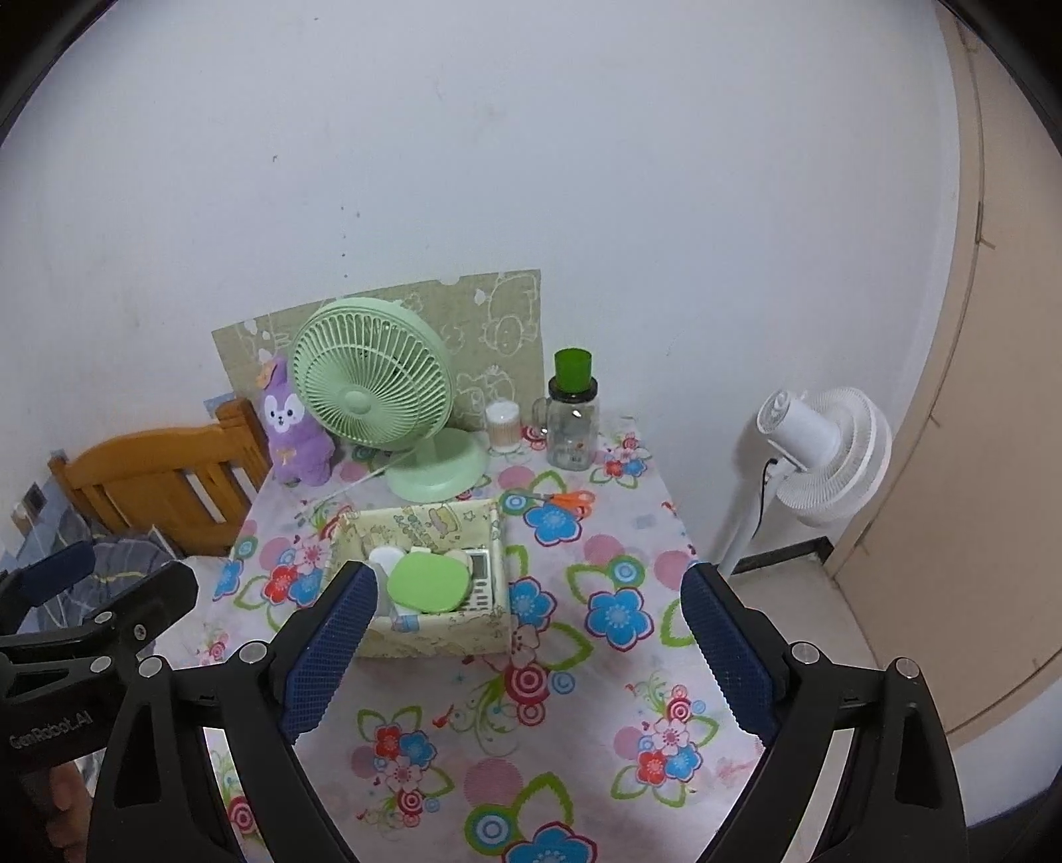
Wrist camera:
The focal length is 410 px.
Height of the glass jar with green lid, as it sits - 7.3 inches
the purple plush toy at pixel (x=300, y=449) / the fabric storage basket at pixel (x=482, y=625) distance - 17.9 inches
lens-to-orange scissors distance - 23.3 inches
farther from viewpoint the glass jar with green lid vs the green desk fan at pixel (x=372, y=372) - the glass jar with green lid
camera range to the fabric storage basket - 14.4 inches
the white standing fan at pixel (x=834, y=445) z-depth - 23.8 inches
